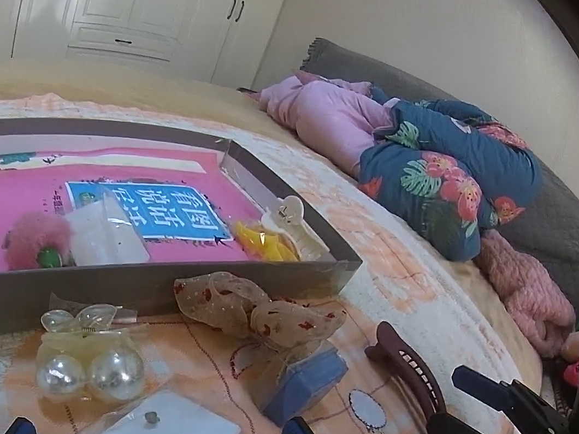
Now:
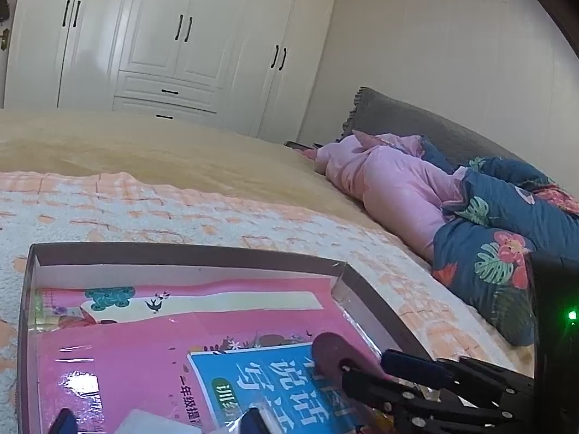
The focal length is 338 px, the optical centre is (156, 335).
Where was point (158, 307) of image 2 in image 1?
[51, 161]
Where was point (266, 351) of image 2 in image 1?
[136, 185]
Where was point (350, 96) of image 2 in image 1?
[305, 46]
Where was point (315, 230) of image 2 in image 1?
[226, 136]
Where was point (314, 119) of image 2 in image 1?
[269, 69]
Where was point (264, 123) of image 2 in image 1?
[217, 71]
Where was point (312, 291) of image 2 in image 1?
[197, 161]
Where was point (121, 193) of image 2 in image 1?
[45, 106]
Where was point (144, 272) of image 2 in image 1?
[43, 139]
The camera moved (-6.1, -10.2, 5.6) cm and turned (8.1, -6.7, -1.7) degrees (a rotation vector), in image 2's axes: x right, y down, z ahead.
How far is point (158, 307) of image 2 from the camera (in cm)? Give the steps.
Match in image 1: (51, 161)
Lens distortion: too large to triangulate
Estimated depth: about 24.6 cm
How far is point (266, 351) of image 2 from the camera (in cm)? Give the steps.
Match in image 1: (136, 185)
Lens distortion: too large to triangulate
Estimated depth: about 23.4 cm
